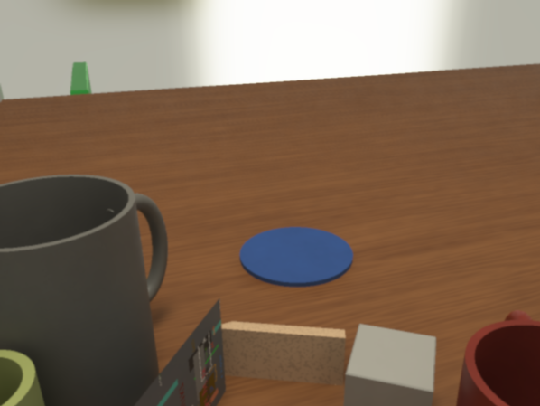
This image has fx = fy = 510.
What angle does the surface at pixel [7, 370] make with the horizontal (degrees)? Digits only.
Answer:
90
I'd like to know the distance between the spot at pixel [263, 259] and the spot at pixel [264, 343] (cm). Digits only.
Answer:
13.4
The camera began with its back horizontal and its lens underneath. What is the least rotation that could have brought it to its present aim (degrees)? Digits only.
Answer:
66
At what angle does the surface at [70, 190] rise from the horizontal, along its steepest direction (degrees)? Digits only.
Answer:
90
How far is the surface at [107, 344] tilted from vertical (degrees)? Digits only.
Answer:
0
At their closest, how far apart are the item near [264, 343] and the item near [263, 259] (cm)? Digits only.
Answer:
4.7
